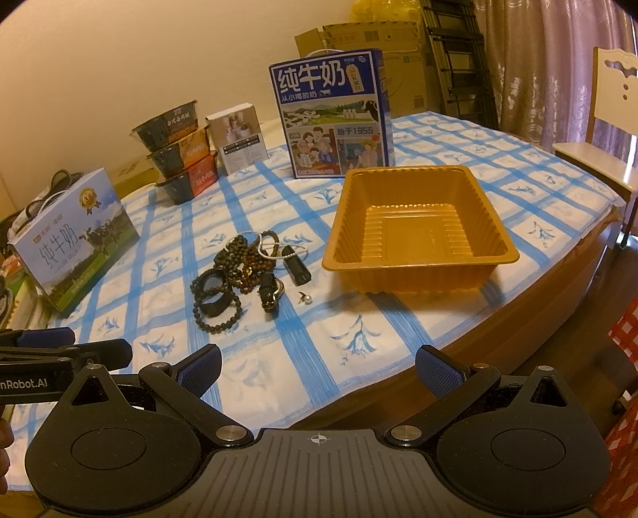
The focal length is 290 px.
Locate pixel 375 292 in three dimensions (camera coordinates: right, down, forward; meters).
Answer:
(0.068, 0.020, 0.353)

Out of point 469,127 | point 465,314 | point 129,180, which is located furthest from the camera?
point 129,180

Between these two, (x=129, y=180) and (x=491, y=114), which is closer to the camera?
(x=129, y=180)

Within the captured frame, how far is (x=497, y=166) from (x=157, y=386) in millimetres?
750

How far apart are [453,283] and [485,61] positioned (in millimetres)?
1898

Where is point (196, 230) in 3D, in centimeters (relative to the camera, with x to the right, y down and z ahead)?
(-25.6, -9.4, 58.7)

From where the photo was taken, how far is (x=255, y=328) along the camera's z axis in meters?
0.351

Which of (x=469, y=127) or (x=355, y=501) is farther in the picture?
(x=469, y=127)

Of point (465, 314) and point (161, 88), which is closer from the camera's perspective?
point (465, 314)

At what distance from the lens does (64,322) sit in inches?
17.55

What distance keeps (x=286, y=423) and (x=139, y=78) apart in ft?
4.815

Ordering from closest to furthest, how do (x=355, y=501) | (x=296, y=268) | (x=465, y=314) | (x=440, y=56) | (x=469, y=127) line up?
1. (x=355, y=501)
2. (x=465, y=314)
3. (x=296, y=268)
4. (x=469, y=127)
5. (x=440, y=56)

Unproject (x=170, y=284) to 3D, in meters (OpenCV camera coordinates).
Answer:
(-0.251, 0.015, 0.462)

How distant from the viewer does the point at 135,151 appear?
3.710 feet

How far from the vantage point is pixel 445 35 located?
1138 millimetres

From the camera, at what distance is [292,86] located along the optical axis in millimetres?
531

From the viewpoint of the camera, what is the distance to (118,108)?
3.202 ft

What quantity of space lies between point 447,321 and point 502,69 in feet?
6.174

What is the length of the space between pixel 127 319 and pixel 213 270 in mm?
184

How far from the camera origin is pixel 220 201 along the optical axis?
67.8 cm

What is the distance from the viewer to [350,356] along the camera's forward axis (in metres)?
0.297

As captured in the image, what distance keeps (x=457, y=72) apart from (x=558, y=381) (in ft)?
6.185

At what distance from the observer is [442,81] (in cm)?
128.0
